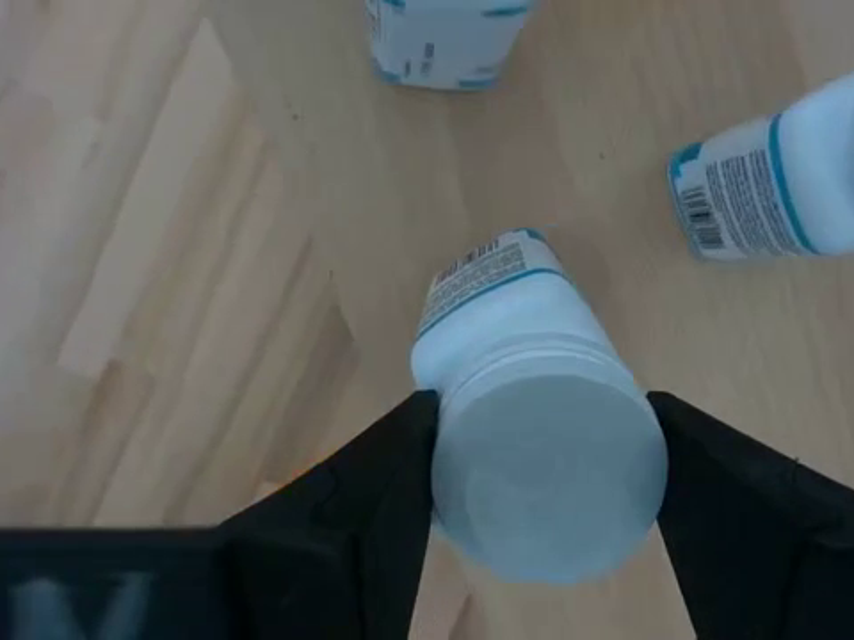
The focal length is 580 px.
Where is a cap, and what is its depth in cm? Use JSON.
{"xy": [442, 452], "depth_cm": 8.9}
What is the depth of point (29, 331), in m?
0.289
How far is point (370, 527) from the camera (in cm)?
6.2
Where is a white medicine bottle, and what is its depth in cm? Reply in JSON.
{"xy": [536, 447], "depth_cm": 8.8}
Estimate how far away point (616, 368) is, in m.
0.090
